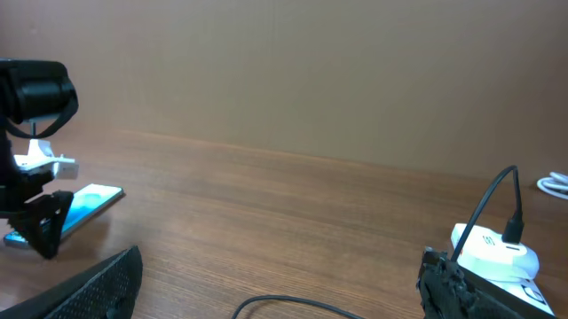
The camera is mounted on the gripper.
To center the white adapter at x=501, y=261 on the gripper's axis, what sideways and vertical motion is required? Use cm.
22.1 cm to the right, 14.2 cm down.
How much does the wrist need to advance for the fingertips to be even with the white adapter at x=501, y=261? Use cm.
14.8 cm.
